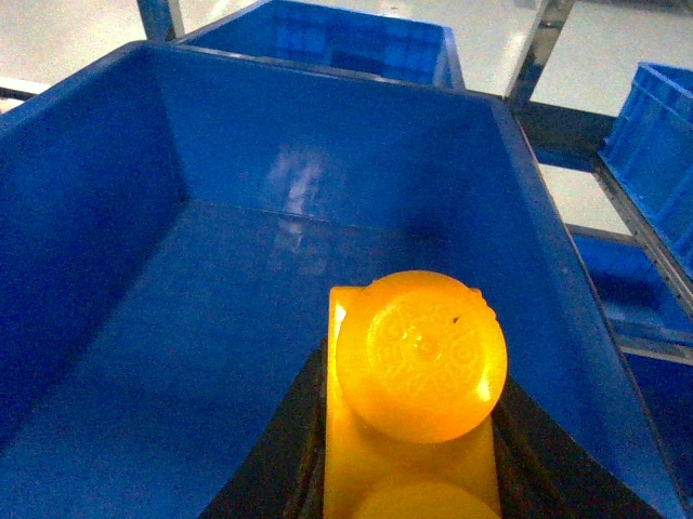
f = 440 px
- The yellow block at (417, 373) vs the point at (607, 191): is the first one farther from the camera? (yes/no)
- no
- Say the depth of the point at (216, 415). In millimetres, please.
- about 330 mm
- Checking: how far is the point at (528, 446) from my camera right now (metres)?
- about 0.071 m
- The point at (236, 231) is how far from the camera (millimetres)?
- about 485 mm
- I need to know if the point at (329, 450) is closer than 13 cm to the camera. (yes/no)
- yes
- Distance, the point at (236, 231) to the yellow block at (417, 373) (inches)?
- about 17.6 in
